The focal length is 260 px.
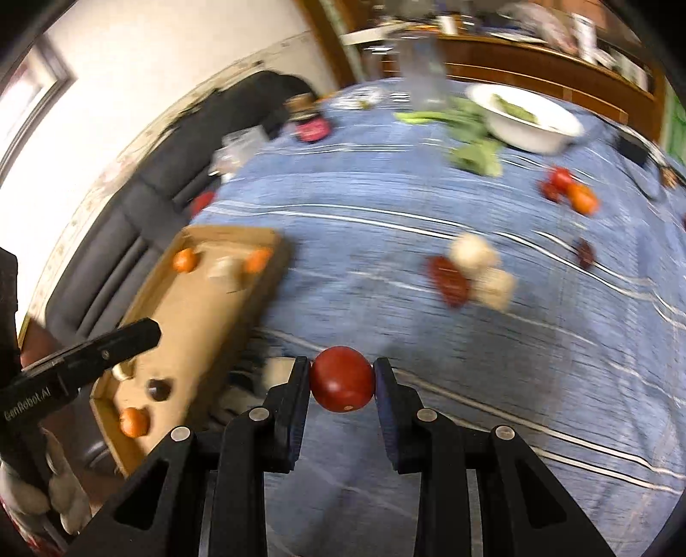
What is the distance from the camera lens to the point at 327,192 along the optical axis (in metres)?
0.304

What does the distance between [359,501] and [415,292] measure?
160mm

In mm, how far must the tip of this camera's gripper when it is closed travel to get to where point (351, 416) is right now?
63

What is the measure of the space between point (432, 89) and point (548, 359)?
14.88 inches

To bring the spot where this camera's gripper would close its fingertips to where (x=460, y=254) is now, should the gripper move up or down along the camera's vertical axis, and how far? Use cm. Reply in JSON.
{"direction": "up", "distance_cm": 6.6}

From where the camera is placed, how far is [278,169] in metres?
0.385

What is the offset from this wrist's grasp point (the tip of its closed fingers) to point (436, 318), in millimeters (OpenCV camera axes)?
(71, -19, 55)

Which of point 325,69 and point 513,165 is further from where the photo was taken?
point 325,69

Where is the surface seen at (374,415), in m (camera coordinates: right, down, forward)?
(0.025, 0.082, 0.165)

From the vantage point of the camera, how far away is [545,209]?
186 millimetres

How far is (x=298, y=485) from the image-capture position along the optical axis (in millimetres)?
154

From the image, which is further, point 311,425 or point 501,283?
point 311,425

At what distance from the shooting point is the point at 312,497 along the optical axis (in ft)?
0.479

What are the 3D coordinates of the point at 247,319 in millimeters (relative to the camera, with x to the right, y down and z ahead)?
(-81, 21, 224)

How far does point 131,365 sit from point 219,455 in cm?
32.8

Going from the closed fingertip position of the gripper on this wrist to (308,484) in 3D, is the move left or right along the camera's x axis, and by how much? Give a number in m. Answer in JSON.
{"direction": "left", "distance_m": 0.023}

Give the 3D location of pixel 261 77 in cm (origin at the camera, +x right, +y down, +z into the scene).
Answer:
(-36.7, -104.2, 89.5)

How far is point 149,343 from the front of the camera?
0.124 m

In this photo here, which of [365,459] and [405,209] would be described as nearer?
[365,459]

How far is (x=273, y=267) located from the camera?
242 millimetres

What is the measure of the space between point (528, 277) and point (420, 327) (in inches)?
3.87

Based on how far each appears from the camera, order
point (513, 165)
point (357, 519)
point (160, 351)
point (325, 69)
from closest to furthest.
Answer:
point (357, 519) < point (513, 165) < point (160, 351) < point (325, 69)

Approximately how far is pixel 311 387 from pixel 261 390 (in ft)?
0.367

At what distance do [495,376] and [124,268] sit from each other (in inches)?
50.02

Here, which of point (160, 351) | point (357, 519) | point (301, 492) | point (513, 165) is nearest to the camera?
point (357, 519)

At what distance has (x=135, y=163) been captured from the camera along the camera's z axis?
834 mm

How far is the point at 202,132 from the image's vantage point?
0.872m
